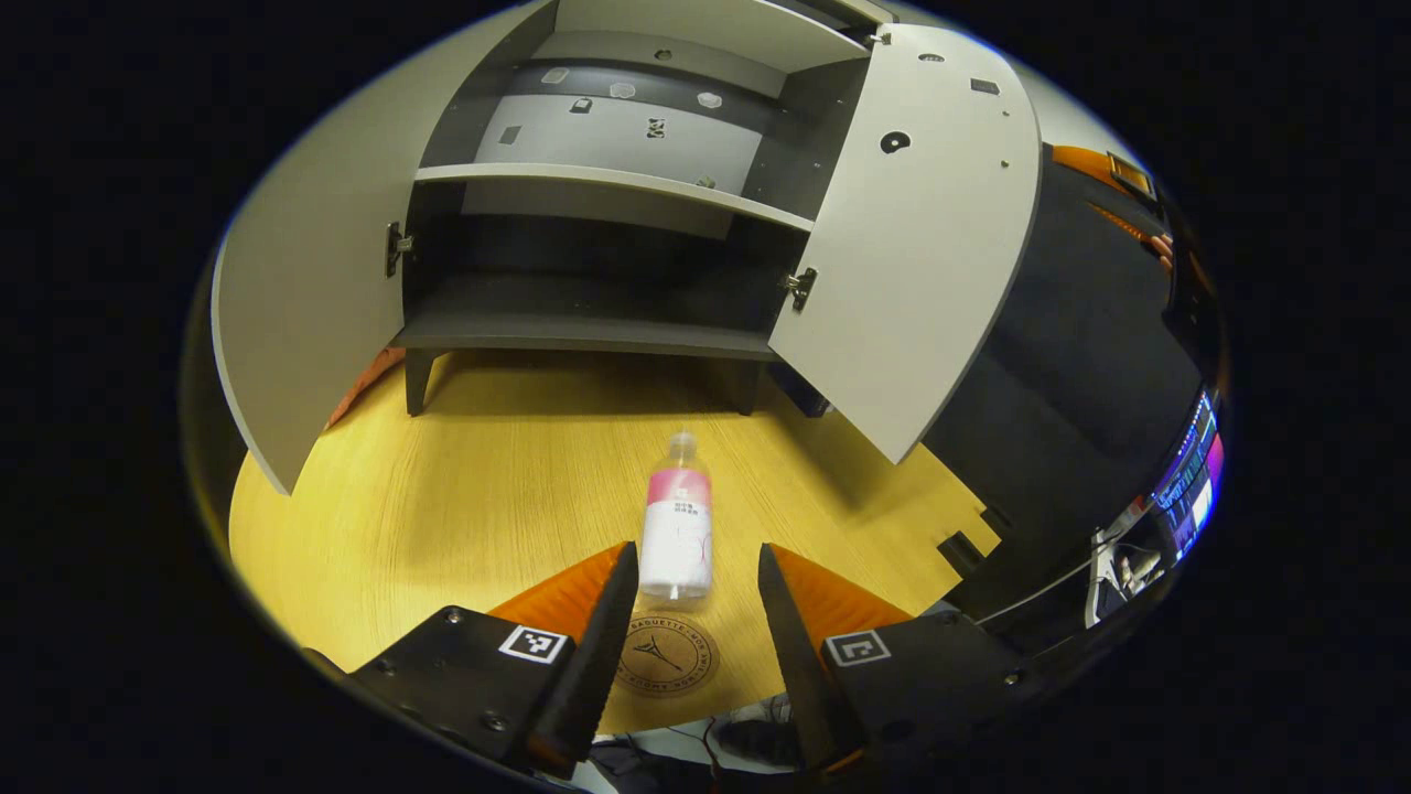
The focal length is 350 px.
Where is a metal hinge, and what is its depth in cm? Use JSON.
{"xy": [796, 282], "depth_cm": 40.2}
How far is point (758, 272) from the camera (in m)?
0.50
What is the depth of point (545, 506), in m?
0.30
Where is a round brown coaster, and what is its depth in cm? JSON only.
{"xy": [668, 663], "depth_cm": 19.5}
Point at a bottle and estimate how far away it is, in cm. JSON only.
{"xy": [674, 575], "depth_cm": 21.2}
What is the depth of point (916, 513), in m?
0.43
